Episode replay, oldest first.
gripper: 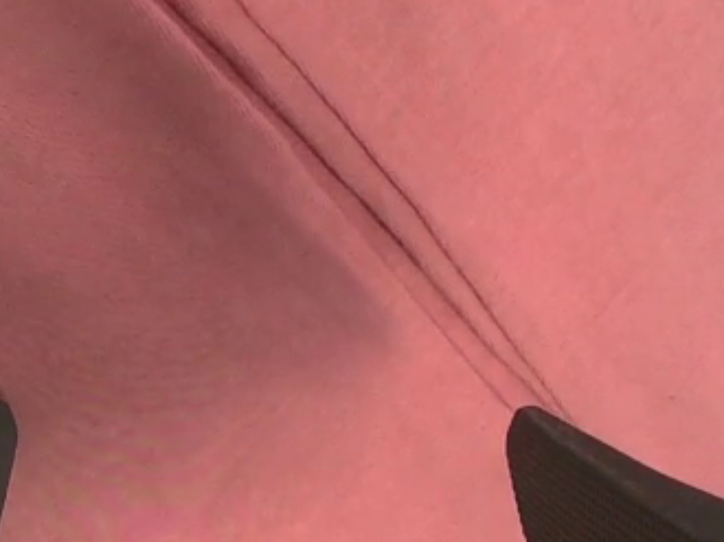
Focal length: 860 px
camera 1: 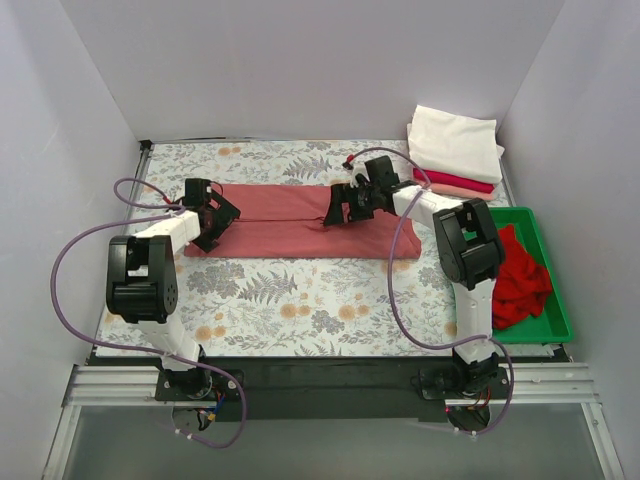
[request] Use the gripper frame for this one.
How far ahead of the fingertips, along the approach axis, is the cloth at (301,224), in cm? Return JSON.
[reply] {"value_cm": 3.7}
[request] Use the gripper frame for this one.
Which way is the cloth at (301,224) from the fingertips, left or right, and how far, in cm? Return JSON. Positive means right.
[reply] {"right_cm": 0.9}
